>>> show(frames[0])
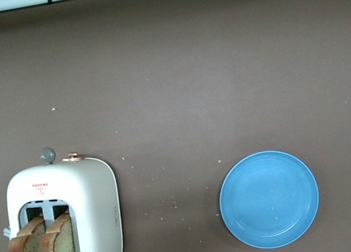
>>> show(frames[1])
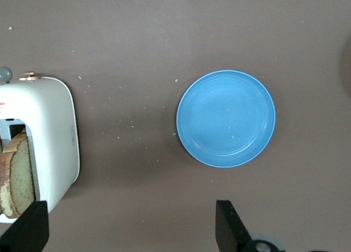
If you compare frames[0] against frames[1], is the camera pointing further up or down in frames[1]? Down.
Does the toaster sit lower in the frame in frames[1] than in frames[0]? No.
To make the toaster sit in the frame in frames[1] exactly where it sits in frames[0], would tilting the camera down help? No.
